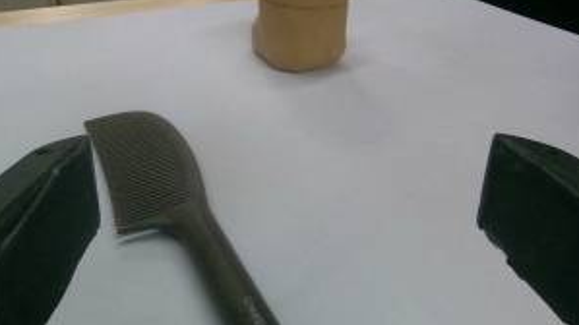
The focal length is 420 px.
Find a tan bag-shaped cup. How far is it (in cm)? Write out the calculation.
Position in the image: (299, 26)
Edge pixels: (257, 14), (346, 21)
Size in the image = √((346 − 257)² + (21 − 14)²) = 89 px
Actual size ≈ 7.6 cm
Depth = focal length × actual size / size in the image = 420 × 7.6 / 89 = 35.9 cm
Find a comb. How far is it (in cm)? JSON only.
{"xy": [142, 149], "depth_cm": 25.2}
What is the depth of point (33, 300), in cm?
7.0
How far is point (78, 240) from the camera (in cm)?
8.5
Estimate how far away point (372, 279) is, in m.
0.197
